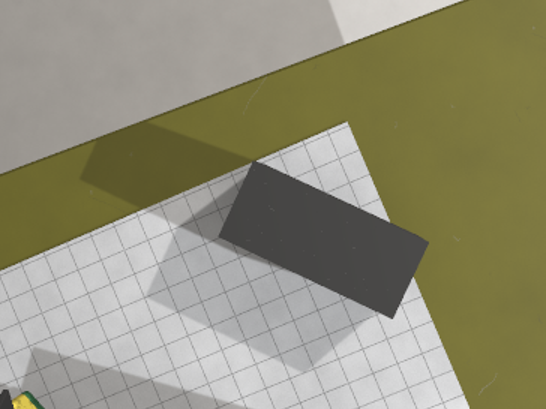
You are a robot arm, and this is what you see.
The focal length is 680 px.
If you stretched a string from the spot at x=174, y=194 straight to the block at x=323, y=238, how long would it be? (in centimeters) A rough figure will do.
Answer:
Around 11 centimeters.
Now find how far the spot at x=51, y=197 is from the spot at x=65, y=309. (in centimeters) A rough figure will do.
Answer:
Around 7 centimeters.
Of the spot at x=51, y=197 and the block at x=323, y=238, which sits deeper in the scene?
Answer:
The spot at x=51, y=197.
Where along the depth axis is the spot at x=95, y=63, counting from the camera? (in centimeters) A rough figure will do.
Answer:
Around 110 centimeters.
Estimate the true distance between the spot at x=56, y=349 and the spot at x=507, y=393. (in centimeters) A rough figure will do.
Answer:
Around 29 centimeters.
Tell me how far into the scene the spot at x=507, y=393 sits, measured from the camera. (in centimeters) A rough figure will do.
Answer:
Around 43 centimeters.
what is distance between the spot at x=95, y=63 and the spot at x=545, y=27
(in centimeters) A rough figure will do.
Answer:
Around 83 centimeters.
Quick one: depth of the spot at x=56, y=349? (in centimeters) A rough figure will do.
Answer:
Around 45 centimeters.
